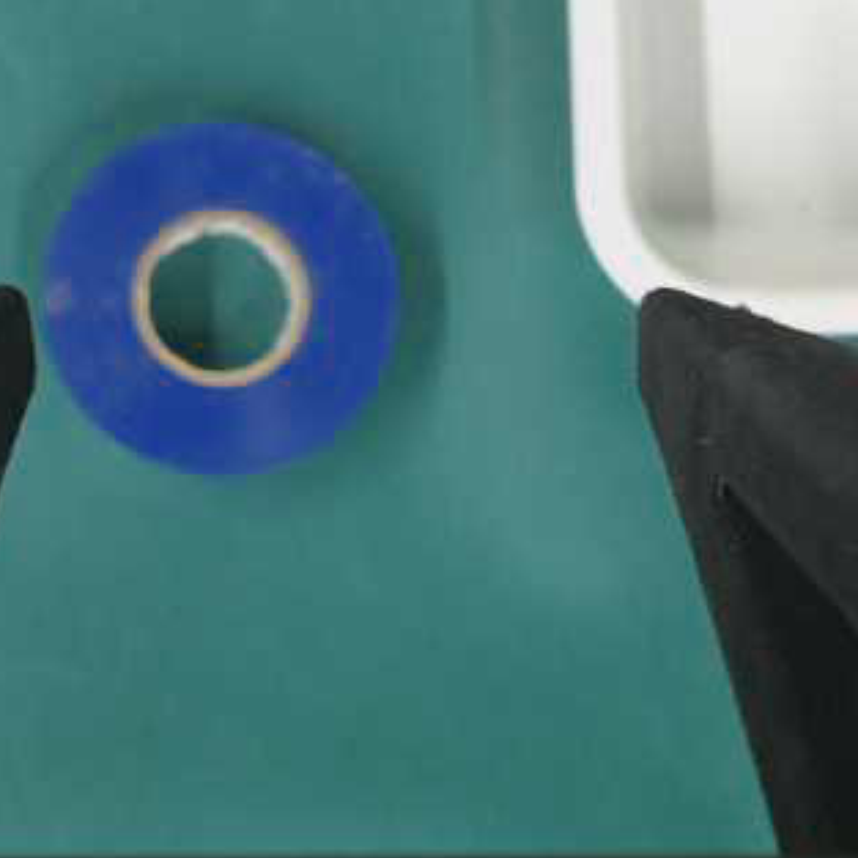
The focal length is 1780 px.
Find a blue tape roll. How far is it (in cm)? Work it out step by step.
Location: (187, 179)
Edges: (45, 298), (396, 298)
Span in the image = 396 - 45 = 351 px
Real span ≈ 7.3 cm
Distance from the camera = focal length * real span / span in the image = 1780 * 7.3 / 351 = 37.0 cm
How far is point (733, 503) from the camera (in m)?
0.133
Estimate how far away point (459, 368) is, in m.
0.392
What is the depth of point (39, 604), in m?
0.375
